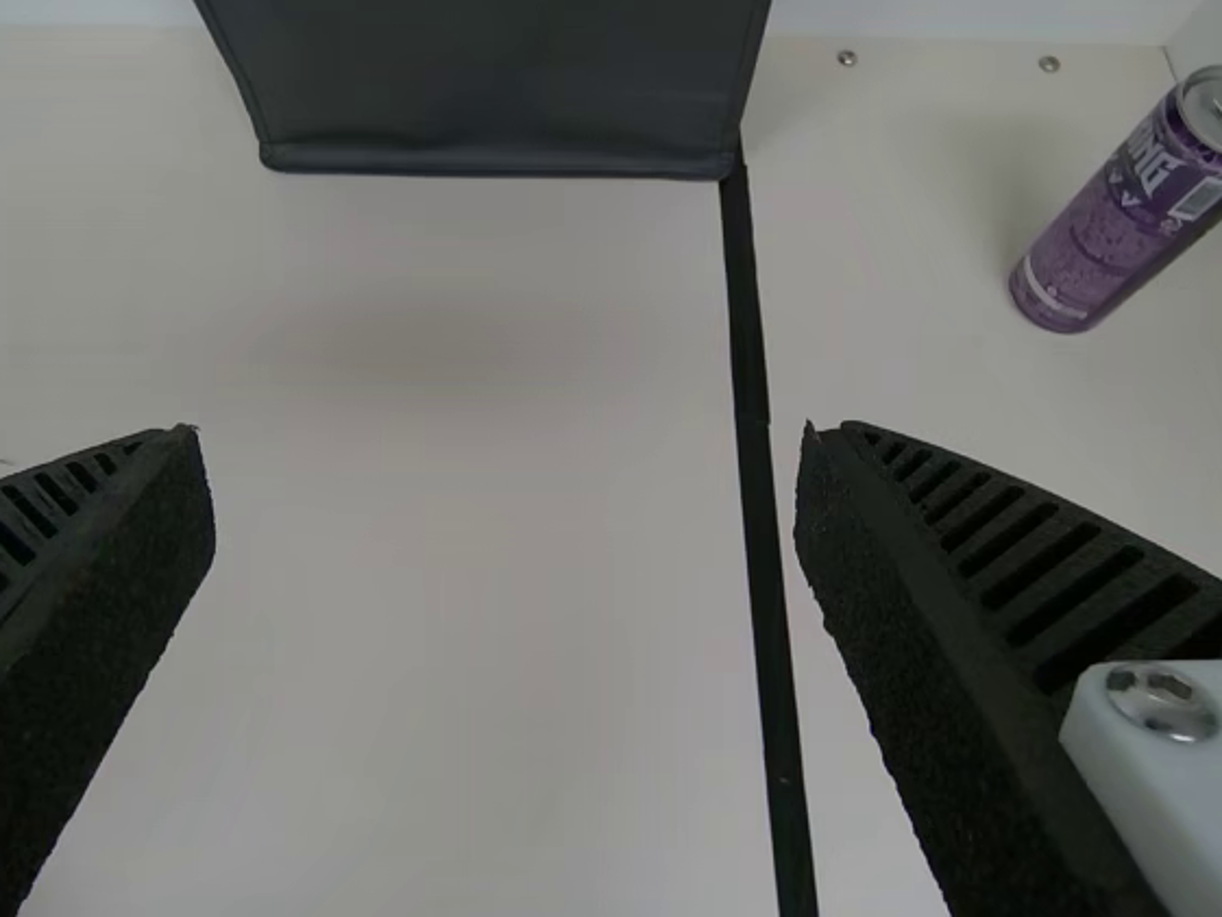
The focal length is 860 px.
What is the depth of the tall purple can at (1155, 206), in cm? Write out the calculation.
Physical span ~ 5.6 cm
Opposite edges: (1109, 160), (1192, 243)
Span in pixels = sqrt((1192 - 1109)**2 + (243 - 160)**2) = 117 px
Distance = focal length * physical span / span in pixels = 860 * 5.6 / 117 = 41.2 cm
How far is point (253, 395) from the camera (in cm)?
47.7
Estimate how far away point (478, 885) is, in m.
0.38
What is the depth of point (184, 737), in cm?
40.2
